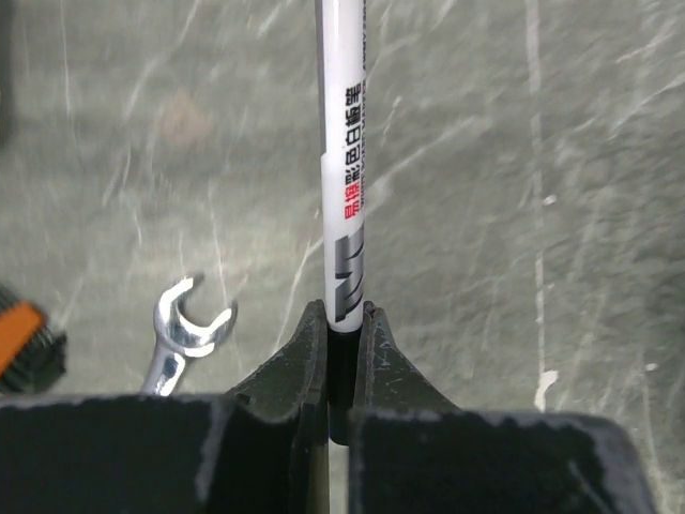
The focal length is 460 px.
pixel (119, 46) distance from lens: 30.6 cm.
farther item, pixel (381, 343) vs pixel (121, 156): Pixel (121, 156).
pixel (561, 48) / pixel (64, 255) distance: 36.6 cm.
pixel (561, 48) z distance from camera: 32.4 cm.
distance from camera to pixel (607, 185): 32.2 cm.
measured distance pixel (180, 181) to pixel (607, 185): 29.7 cm.
